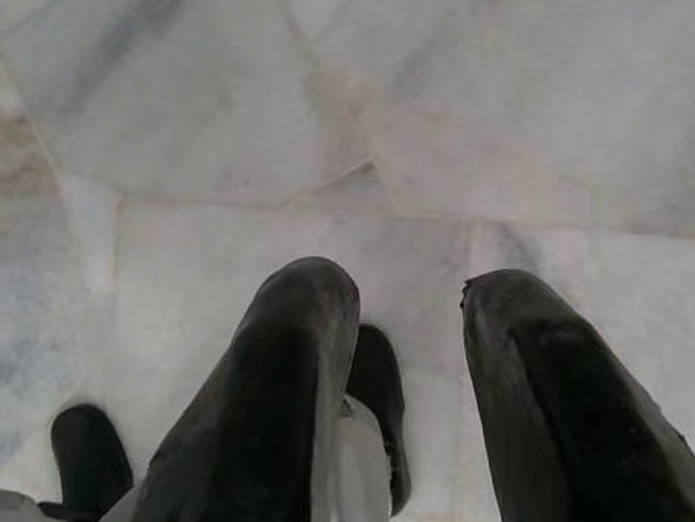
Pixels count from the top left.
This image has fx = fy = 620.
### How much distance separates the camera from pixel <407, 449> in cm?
Maybe 64.4 cm.

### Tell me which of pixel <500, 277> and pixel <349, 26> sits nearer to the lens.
Pixel <500, 277> is closest.

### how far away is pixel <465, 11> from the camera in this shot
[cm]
It's 64.9 cm away.

